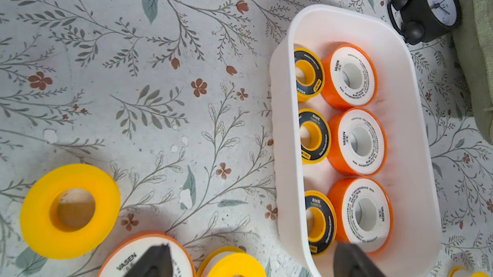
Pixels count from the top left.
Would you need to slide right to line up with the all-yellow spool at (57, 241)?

no

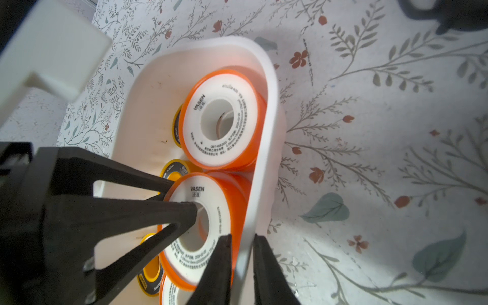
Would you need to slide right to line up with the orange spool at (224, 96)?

no

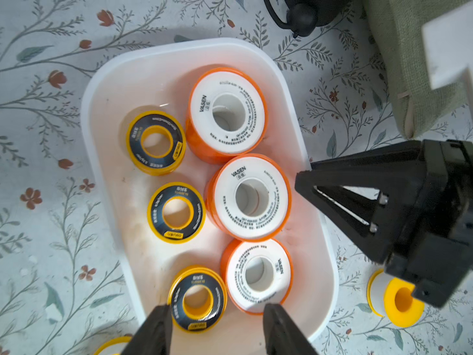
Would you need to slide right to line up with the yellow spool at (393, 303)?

yes

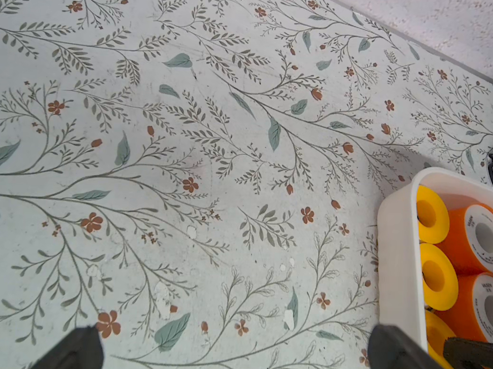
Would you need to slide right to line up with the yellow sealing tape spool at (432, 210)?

yes

